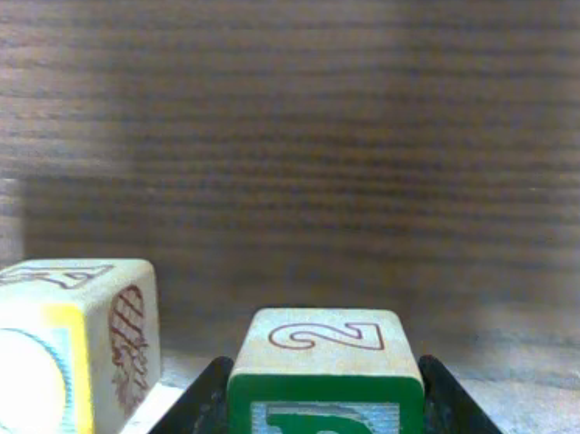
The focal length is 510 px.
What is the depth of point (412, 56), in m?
0.099
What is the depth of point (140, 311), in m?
0.100
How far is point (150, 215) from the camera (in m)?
0.106
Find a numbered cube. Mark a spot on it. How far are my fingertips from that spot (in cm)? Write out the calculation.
Where the fingertips would meet: pixel (310, 390), depth: about 9.5 cm
Numbered cube: pixel (327, 389), depth: about 7.4 cm
Ahead = object depth - fingertip depth = 7.4 - 9.5 = -2.1 cm
Right of the fingertips: about 0.3 cm
Down from the fingertips: about -0.8 cm
Straight-line distance = sqrt(ahead^2 + right^2 + down^2) = sqrt((-2.1)^2 + 0.3^2 + (-0.8)^2) = 2.3 cm
